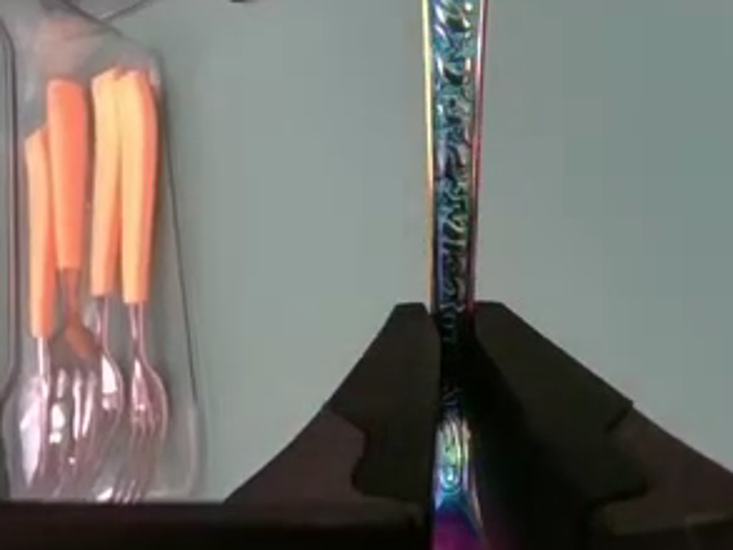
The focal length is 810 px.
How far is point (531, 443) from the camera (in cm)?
7.1
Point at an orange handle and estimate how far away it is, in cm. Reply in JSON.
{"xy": [138, 103], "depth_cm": 38.0}
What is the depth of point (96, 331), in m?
0.383
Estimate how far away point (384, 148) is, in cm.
29.8
